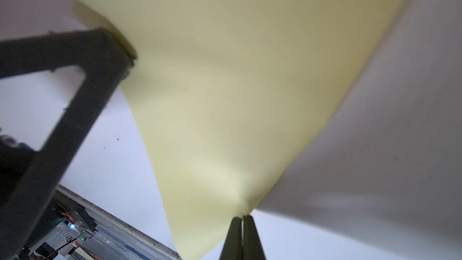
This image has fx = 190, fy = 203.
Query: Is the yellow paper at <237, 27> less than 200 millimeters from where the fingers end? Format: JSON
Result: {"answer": true}
